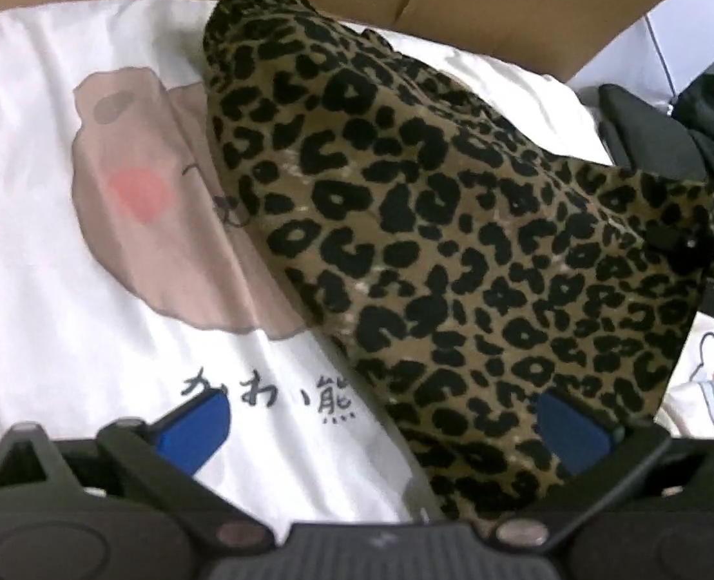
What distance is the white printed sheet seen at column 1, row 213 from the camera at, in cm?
The white printed sheet seen at column 1, row 213 is at a depth of 19.1 cm.
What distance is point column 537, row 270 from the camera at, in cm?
Point column 537, row 270 is at a depth of 28.4 cm.
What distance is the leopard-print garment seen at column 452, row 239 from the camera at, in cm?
The leopard-print garment seen at column 452, row 239 is at a depth of 26.4 cm.
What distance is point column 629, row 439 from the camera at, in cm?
Point column 629, row 439 is at a depth of 8.1 cm.
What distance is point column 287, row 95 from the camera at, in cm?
Point column 287, row 95 is at a depth of 23.6 cm.
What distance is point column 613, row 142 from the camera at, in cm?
Point column 613, row 142 is at a depth of 47.2 cm.
